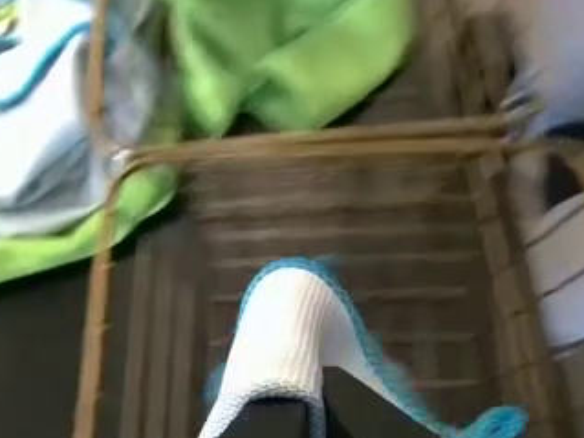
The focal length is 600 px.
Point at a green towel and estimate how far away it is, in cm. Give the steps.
Pixel: (290, 22)
Edge pixels: (173, 43), (407, 43)
Span in the image = 407 − 173 = 234 px
Actual span ≈ 16.4 cm
Depth = focal length × actual span ÷ span in the image = 600 × 16.4 ÷ 234 = 42.1 cm
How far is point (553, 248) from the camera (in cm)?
36.6
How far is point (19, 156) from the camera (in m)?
0.366
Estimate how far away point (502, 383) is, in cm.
35.3
